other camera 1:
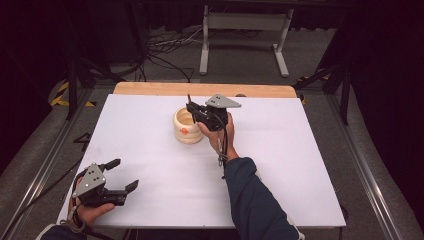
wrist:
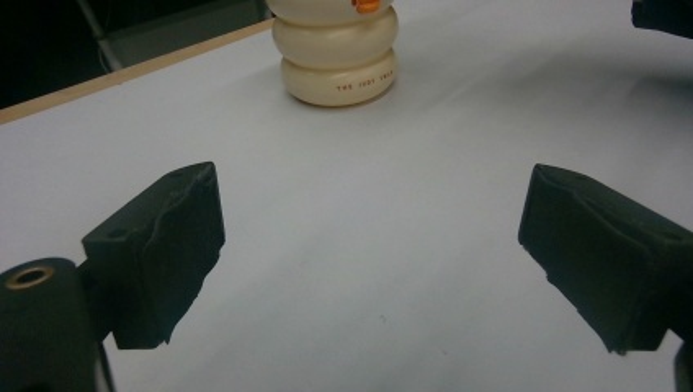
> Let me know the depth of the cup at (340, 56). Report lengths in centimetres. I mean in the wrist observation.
26.4 centimeters.
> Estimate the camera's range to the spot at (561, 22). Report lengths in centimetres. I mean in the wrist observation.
41.5 centimeters.
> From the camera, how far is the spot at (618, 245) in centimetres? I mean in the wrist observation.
6.6 centimeters.
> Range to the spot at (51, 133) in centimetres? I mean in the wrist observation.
30.6 centimeters.
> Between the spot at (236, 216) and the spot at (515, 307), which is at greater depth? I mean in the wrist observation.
The spot at (236, 216).
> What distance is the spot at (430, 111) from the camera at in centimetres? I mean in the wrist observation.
28.8 centimeters.
